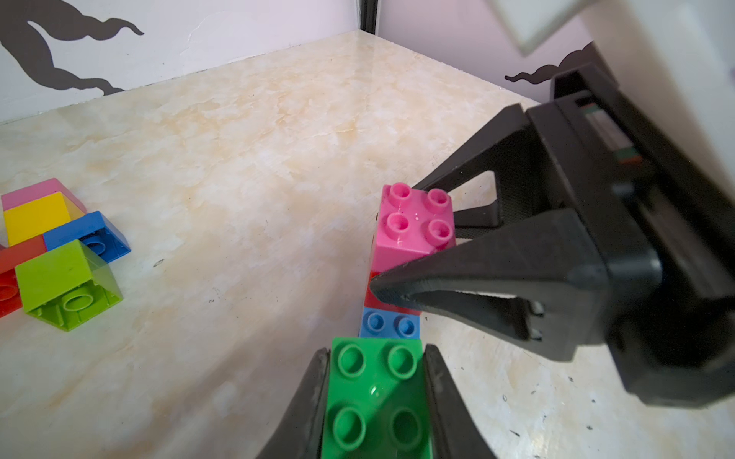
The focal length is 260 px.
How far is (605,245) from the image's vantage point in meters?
0.061

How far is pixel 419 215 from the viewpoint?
10.8 cm

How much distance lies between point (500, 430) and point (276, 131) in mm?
352

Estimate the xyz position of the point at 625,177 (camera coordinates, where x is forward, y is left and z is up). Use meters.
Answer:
(0.071, -0.070, 0.011)

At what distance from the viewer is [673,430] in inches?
6.80

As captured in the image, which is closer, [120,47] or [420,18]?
[120,47]

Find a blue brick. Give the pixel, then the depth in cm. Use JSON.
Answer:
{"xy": [391, 323], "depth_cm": 12.2}

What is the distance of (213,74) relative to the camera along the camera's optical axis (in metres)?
0.408

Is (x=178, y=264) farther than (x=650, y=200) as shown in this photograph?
Yes

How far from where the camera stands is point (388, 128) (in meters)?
0.367

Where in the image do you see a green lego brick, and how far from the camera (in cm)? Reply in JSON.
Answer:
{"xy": [374, 401], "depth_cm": 7.7}

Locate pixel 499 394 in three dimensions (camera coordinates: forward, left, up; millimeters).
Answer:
(175, -88, -112)

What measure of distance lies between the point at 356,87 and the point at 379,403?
439mm

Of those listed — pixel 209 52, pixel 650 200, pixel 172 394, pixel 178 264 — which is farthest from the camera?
pixel 209 52

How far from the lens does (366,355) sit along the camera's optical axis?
0.284 feet

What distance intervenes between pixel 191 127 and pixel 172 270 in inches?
7.73

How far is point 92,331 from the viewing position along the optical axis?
0.565 ft

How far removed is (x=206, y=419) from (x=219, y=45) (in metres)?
0.534

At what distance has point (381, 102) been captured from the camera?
410 millimetres
